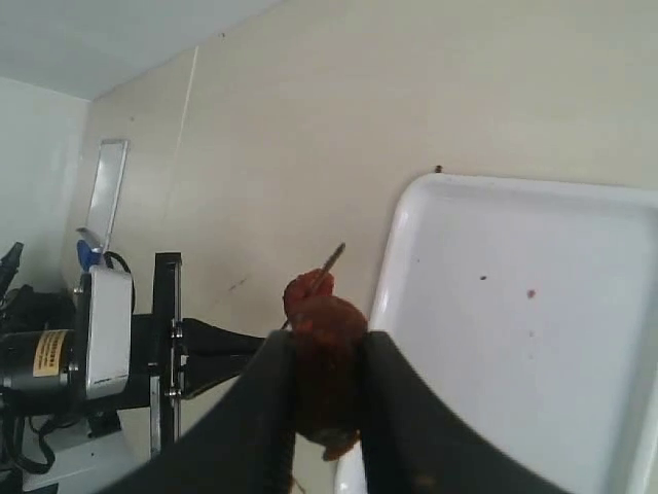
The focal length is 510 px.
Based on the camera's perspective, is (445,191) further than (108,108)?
No

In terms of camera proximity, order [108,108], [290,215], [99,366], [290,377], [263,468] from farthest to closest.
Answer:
[108,108]
[290,215]
[99,366]
[290,377]
[263,468]

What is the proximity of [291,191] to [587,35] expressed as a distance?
31.6 centimetres

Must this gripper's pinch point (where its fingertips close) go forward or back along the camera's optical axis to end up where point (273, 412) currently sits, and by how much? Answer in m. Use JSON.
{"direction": "back", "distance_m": 0.038}

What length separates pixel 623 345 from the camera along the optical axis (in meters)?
0.24

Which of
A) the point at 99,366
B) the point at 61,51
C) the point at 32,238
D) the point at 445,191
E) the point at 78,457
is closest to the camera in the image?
the point at 99,366

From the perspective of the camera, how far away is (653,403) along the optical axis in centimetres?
22.4

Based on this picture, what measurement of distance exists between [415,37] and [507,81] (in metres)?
0.11

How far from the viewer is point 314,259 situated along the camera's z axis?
1.561 ft

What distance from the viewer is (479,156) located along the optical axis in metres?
0.33

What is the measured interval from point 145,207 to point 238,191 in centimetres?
45.6

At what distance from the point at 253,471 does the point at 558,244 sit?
9.80 inches

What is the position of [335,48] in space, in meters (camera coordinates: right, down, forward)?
(0.008, -0.178, 0.508)

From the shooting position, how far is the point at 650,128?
249 millimetres

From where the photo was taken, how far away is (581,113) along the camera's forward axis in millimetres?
280

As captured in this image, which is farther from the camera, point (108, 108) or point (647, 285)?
point (108, 108)

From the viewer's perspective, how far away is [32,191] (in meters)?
1.88

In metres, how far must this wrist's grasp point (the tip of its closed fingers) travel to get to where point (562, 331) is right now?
0.19

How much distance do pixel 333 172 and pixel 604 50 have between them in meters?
0.25

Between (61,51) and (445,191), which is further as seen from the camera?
(61,51)

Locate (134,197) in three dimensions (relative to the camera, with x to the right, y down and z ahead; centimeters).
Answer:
(-42.6, -6.6, 112.1)

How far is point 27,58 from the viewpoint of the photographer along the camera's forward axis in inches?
53.06

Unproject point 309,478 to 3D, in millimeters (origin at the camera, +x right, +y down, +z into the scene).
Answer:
(-15, 209, 424)

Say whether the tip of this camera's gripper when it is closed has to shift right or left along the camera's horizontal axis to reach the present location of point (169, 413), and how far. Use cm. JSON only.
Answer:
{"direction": "left", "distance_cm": 9.5}

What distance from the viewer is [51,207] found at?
193.3 cm

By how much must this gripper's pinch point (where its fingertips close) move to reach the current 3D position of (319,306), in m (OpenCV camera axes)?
(-0.001, -0.013, 0.000)

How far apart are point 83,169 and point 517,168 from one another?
5.876 feet
